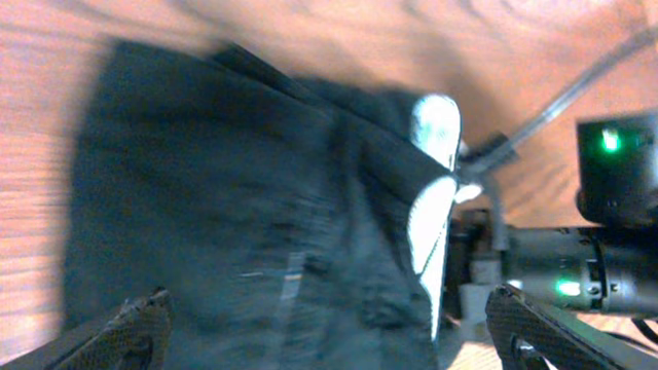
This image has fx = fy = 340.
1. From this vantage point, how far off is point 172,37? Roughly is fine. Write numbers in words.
two hundred sixty-seven millimetres
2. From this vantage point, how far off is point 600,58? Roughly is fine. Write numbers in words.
five hundred twenty-two millimetres
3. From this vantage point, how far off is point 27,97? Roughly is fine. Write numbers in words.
two hundred twenty-two millimetres
